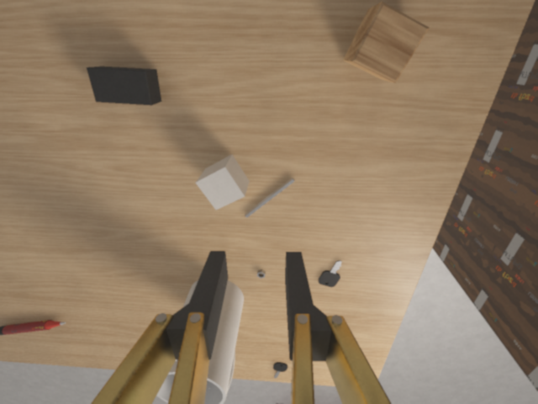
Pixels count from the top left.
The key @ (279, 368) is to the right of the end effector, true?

yes

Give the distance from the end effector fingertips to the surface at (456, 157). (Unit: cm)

21

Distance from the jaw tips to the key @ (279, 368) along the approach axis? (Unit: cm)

12

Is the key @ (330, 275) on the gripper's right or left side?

right

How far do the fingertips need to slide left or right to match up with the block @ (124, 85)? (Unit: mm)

105 left

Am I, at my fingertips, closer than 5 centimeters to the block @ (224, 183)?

no

